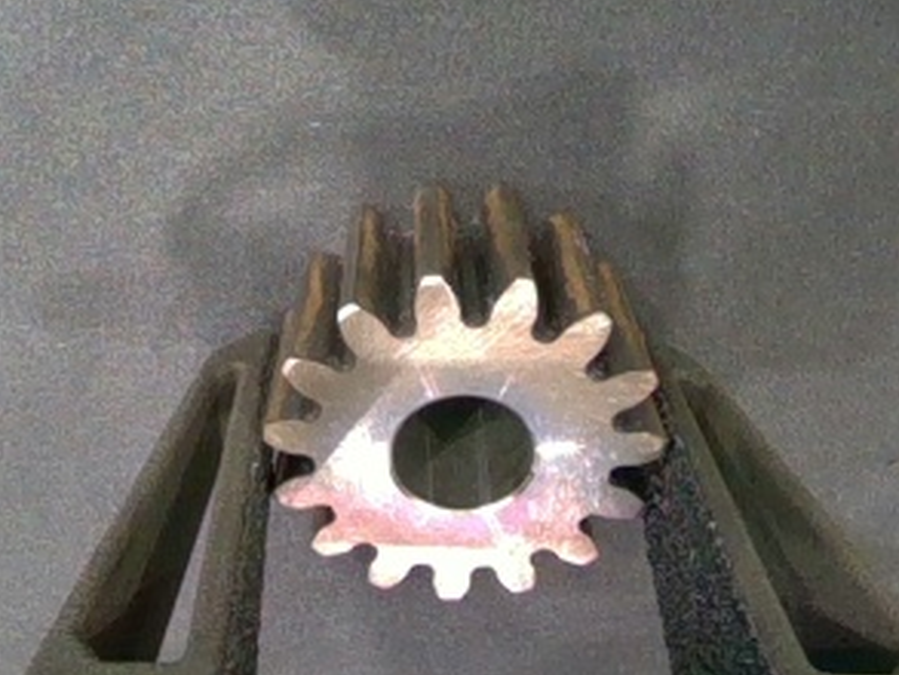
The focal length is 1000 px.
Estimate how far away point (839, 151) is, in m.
0.110
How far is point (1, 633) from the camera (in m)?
0.158
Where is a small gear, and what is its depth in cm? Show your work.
Position in the image: (464, 440)
Endpoints: (373, 212), (529, 585)
Span in the image = √((529 - 373)² + (585 - 212)²) = 404 px
Actual span ≈ 4.6 cm
Distance from the camera = focal length · actual span / span in the image = 1000 · 4.6 / 404 = 11.4 cm
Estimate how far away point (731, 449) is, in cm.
10.3
